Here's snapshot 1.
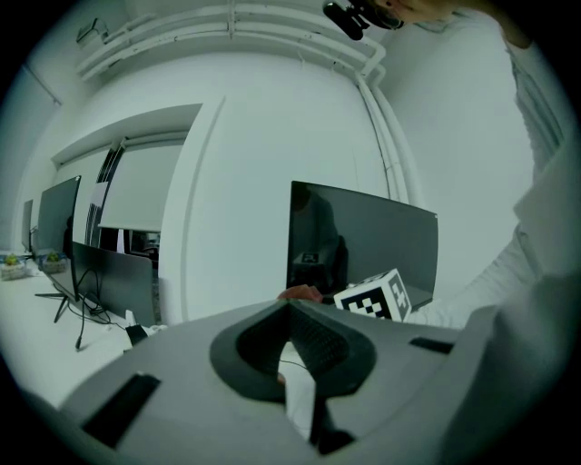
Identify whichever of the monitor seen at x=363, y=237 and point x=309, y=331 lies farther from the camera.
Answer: monitor seen at x=363, y=237
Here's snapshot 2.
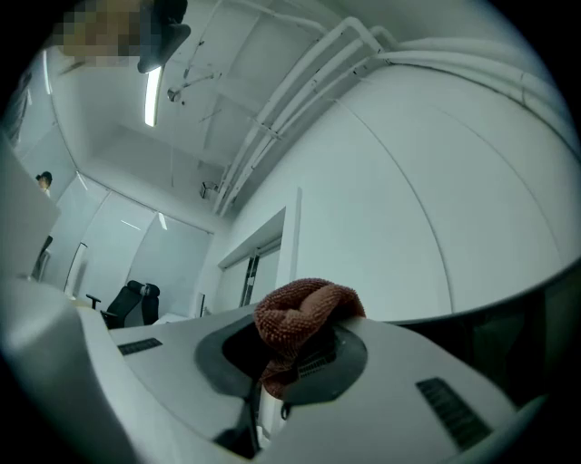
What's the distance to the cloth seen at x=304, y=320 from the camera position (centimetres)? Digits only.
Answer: 6.6
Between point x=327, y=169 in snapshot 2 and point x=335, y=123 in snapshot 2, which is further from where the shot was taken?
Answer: point x=335, y=123 in snapshot 2
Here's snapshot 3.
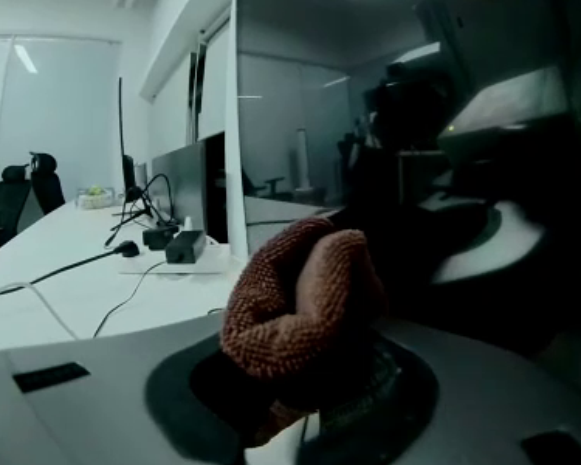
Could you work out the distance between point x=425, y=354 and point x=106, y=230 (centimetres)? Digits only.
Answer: 92.7
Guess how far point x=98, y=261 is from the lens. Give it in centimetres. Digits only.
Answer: 44.5
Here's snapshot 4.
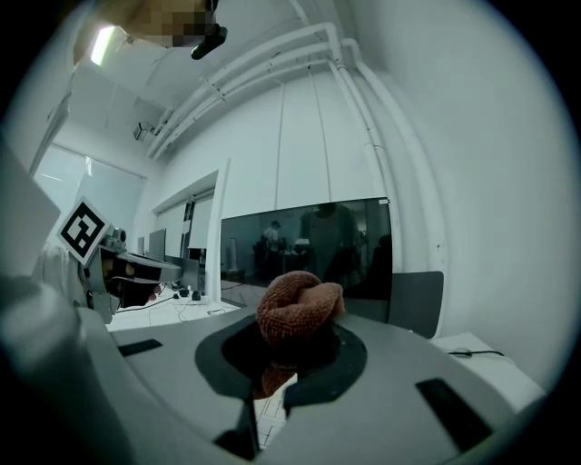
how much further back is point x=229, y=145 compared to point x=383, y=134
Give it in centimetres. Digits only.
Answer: 54.6
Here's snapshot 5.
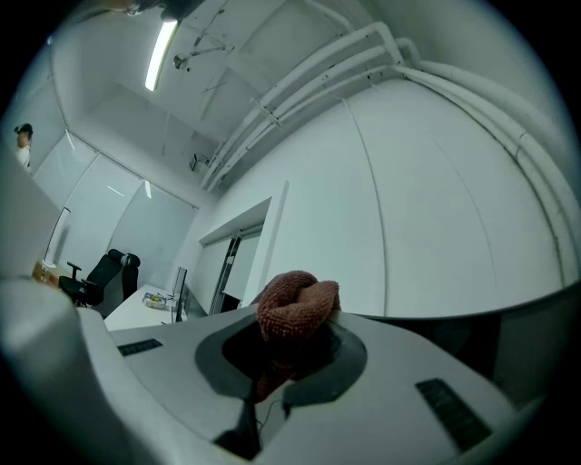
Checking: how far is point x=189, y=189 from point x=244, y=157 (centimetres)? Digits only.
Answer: 129.7
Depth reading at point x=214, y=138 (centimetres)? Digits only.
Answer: 221.8
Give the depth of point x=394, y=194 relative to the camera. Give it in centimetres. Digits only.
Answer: 35.1
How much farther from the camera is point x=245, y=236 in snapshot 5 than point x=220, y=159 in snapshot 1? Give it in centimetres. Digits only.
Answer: 83.8
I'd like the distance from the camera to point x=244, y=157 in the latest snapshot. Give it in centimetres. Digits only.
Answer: 209.0
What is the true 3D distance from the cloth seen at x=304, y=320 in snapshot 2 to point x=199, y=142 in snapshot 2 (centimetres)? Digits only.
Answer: 320.8
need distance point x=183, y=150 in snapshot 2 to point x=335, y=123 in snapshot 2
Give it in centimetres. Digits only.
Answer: 305.0
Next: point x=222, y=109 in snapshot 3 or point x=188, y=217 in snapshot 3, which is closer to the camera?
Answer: point x=188, y=217 in snapshot 3
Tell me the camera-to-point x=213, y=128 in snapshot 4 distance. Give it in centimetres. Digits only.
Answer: 139.2
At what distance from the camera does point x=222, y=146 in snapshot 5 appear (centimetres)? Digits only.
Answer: 183.5
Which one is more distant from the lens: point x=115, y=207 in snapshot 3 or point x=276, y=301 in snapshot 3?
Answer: point x=115, y=207 in snapshot 3
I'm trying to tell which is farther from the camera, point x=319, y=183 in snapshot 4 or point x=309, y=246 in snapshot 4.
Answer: point x=319, y=183 in snapshot 4
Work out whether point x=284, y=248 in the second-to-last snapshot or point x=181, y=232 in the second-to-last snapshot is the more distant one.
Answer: point x=181, y=232 in the second-to-last snapshot
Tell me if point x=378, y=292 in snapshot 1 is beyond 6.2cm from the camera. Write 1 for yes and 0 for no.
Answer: 1
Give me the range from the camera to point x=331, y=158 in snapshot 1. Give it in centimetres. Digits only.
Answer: 62.9
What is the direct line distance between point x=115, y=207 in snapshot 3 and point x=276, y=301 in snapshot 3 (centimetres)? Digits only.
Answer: 152.3
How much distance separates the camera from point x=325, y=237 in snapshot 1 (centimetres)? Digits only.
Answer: 29.7
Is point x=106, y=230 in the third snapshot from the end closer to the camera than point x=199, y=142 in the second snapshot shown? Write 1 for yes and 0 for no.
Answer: 1
